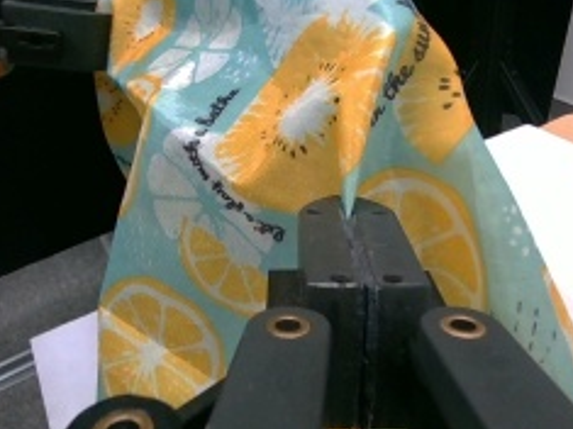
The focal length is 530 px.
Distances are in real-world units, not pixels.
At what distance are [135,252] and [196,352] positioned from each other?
43 mm

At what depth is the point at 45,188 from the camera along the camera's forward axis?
4.071ft

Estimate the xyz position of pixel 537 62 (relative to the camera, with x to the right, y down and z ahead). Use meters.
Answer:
(0.670, -0.407, 1.389)

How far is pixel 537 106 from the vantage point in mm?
1456

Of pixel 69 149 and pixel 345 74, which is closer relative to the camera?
pixel 345 74

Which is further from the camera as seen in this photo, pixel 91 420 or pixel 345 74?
pixel 345 74

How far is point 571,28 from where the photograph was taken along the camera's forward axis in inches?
58.83

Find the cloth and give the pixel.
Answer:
[293,98]

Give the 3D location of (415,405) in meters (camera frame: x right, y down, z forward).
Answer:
(0.019, 0.028, 0.077)

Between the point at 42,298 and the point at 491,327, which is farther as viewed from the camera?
the point at 42,298

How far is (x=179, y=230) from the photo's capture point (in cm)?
18.1

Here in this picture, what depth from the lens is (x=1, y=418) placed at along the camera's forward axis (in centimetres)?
112.2

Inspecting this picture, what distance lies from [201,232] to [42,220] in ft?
4.039

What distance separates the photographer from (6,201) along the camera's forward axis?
121.0 cm

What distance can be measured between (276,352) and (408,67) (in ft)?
0.313

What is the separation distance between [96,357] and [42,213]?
101.3cm

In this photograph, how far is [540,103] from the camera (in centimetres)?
144.5

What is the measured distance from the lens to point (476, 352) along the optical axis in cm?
6.4
